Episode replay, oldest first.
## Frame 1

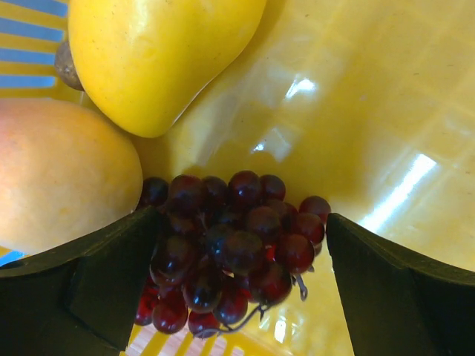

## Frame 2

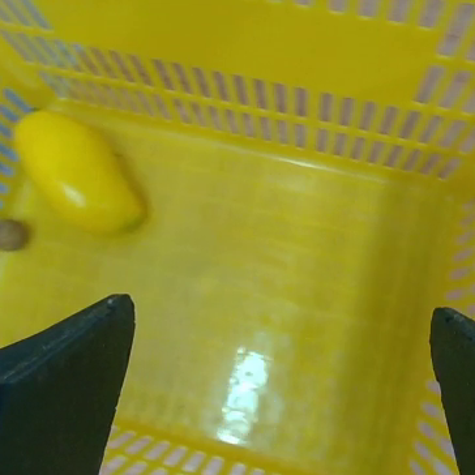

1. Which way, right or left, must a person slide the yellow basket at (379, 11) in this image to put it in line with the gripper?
left
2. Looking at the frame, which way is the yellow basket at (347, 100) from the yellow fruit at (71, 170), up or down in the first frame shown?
up
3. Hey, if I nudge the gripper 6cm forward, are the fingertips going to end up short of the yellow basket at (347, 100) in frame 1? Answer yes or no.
no
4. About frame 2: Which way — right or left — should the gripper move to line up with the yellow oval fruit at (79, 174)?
left
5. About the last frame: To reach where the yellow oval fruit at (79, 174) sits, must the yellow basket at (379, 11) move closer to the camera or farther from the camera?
farther
